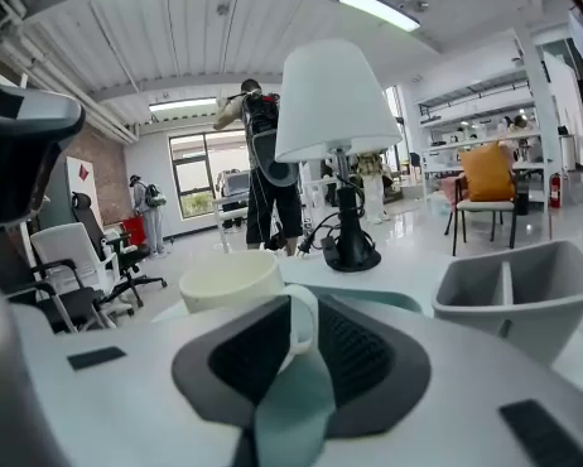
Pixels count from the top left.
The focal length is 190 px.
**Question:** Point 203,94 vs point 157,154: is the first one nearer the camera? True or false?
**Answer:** true

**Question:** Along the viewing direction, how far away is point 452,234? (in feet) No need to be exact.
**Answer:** 6 feet

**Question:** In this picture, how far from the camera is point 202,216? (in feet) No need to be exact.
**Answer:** 16 feet

